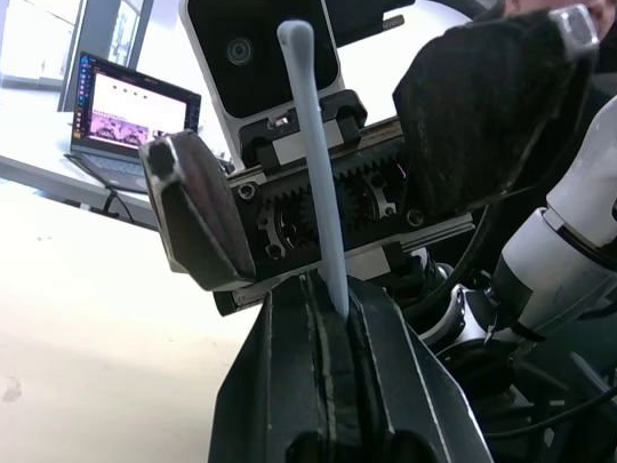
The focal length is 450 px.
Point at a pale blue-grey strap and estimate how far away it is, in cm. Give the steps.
Pixel: (311, 157)
Edge pixels: (292, 20), (347, 316)
Size in the image = √((347 - 292)² + (316 - 20)²) = 301 px
Real size ≈ 4.6 cm
Depth = focal length · real size / size in the image = 450 · 4.6 / 301 = 6.9 cm
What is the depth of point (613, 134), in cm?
24.0
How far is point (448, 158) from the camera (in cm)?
9.0
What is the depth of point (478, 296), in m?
0.302
